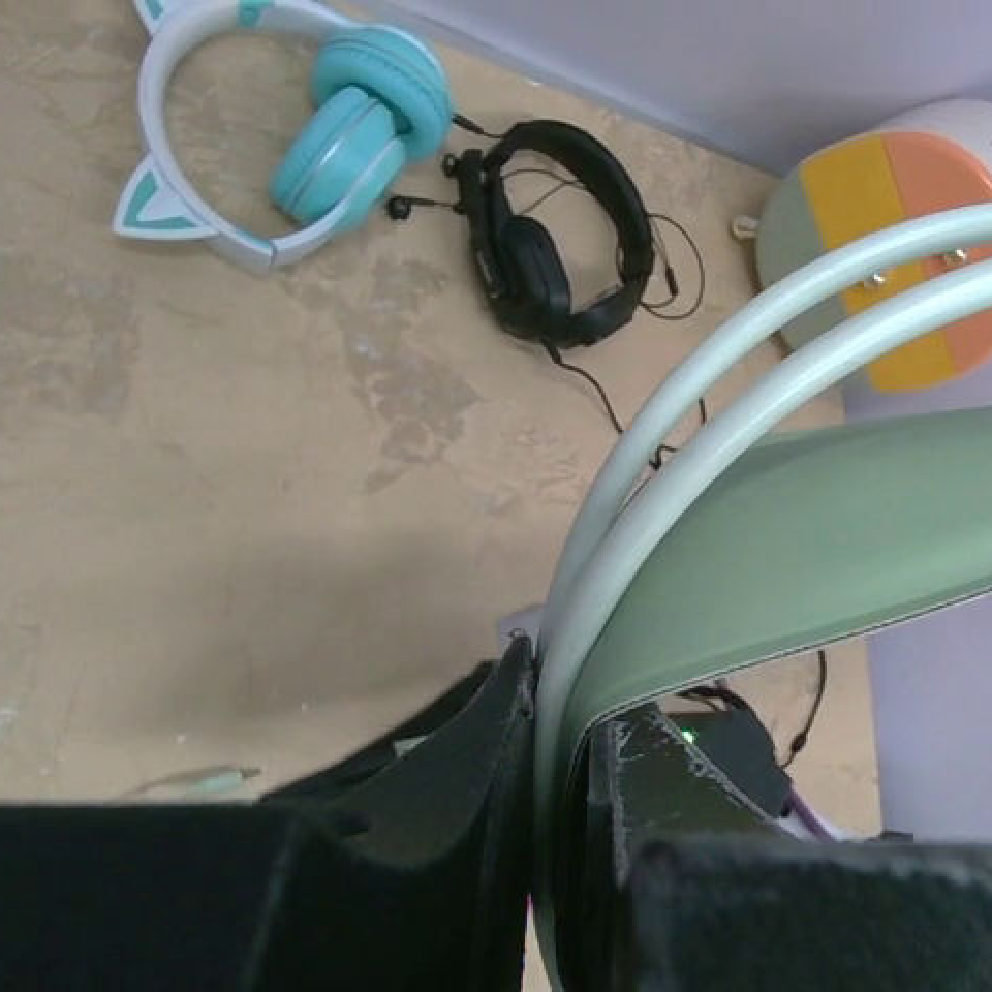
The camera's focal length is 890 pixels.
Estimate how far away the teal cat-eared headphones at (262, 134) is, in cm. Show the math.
Physical size ≈ 17.2 cm
Edges: (142, 123), (434, 150)
Size in pixels = √((434 - 142)² + (150 - 123)²) = 293 px
Distance from the camera = focal length × physical size / size in pixels = 890 × 17.2 / 293 = 52.2 cm
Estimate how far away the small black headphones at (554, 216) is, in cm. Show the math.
Physical size ≈ 17.5 cm
Edges: (523, 122), (596, 342)
Size in pixels = √((596 - 523)² + (342 - 122)²) = 232 px
Distance from the camera = focal length × physical size / size in pixels = 890 × 17.5 / 232 = 67.1 cm
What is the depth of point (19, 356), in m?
0.454
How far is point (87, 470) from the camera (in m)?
0.470
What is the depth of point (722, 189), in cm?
87.4
